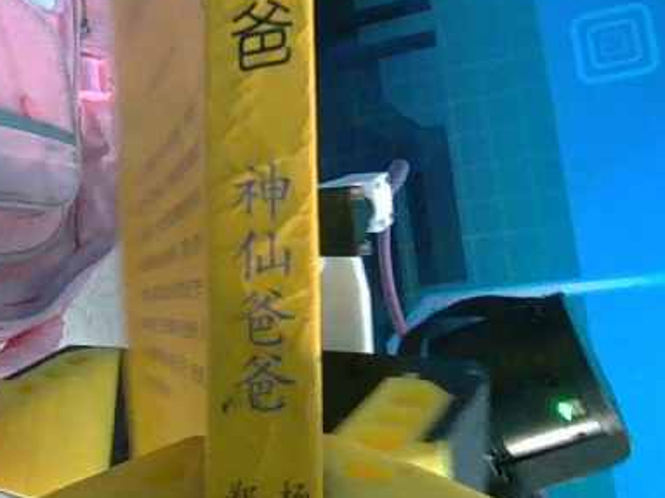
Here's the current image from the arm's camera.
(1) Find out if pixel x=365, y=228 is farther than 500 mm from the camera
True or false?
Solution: False
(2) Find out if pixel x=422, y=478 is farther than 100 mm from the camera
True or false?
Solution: False
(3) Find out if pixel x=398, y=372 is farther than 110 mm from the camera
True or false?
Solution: True
